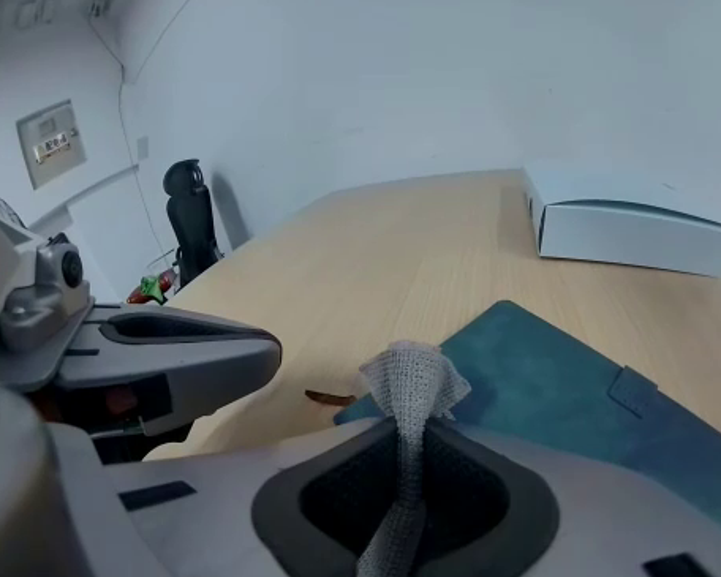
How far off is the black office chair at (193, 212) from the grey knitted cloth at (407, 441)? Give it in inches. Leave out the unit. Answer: 63.7
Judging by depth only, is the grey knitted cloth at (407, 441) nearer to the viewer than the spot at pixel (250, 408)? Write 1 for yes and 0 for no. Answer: 1
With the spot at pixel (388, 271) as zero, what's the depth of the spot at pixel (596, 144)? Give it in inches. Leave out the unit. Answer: 7.2
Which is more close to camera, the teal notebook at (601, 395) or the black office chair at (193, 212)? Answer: teal notebook
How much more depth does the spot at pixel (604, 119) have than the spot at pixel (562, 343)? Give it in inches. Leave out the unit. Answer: 12.2
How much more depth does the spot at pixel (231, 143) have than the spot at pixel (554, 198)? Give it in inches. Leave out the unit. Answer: 40.7
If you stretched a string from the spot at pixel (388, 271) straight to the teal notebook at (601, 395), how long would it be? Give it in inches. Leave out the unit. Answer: 9.6
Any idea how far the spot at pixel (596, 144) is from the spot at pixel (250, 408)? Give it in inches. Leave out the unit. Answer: 41.2
